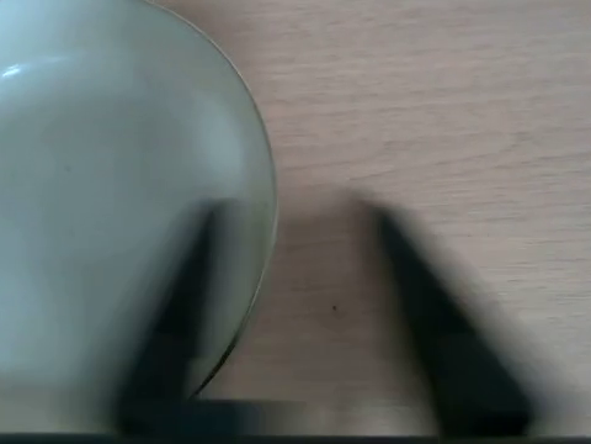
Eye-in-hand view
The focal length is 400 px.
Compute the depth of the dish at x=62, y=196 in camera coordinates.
5.6in
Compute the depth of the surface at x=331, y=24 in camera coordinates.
6.2in
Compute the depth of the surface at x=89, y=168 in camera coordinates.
5.7in
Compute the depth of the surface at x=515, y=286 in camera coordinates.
5.6in
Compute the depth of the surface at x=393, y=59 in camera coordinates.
6.1in
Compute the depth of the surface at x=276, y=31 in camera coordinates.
6.2in
